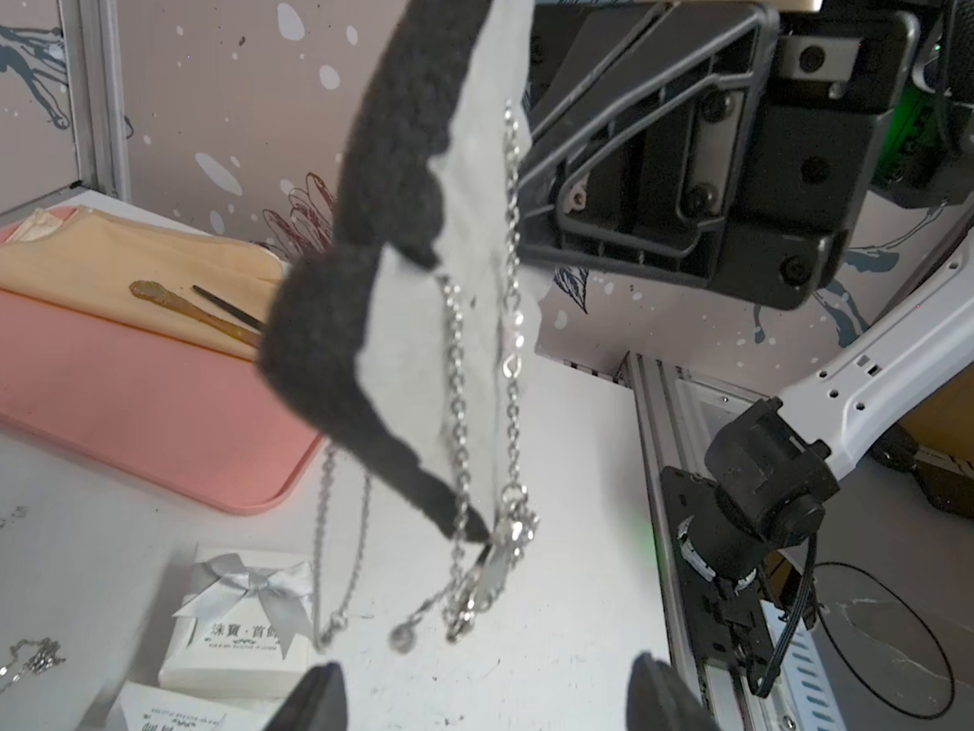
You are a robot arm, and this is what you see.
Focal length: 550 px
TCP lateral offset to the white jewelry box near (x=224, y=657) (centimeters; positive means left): 14.0
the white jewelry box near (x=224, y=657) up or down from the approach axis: down
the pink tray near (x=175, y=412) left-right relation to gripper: left
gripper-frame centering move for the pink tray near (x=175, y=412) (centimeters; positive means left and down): 25.3, 14.2
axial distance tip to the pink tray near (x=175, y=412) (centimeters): 32.5
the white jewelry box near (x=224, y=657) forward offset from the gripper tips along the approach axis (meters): 0.137
